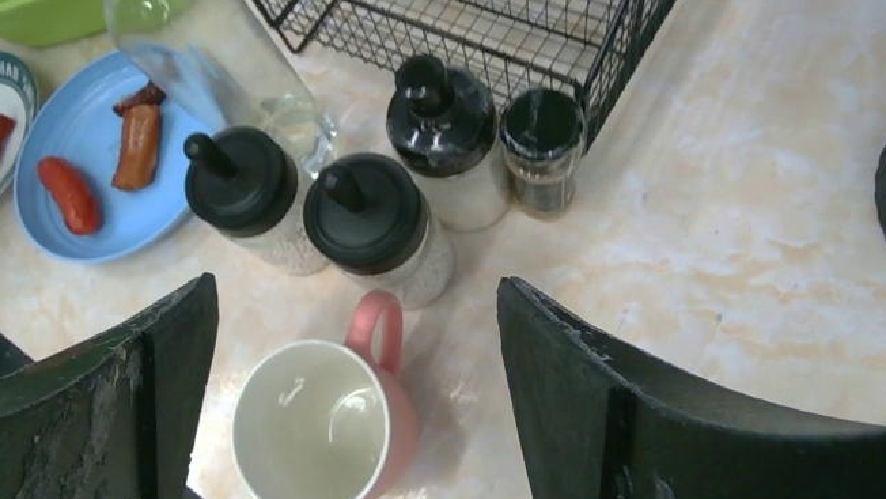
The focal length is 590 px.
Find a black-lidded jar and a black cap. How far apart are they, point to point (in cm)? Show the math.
Black-lidded jar: pixel (442, 108), depth: about 29.3 cm
Black cap: pixel (366, 208), depth: about 29.7 cm
Gap in the image plane: about 6.3 cm
Depth gap = 29.7 - 29.3 = 0.4 cm
Straight-line distance = sqrt(gap in the image plane^2 + depth gap^2) = sqrt(6.3^2 + 0.4^2) = 6.3 cm
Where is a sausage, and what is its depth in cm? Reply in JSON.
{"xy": [69, 189], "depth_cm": 47.5}
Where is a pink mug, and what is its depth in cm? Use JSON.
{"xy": [326, 414], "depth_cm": 35.9}
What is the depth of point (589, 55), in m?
0.411
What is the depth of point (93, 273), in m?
0.474
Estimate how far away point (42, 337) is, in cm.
46.5
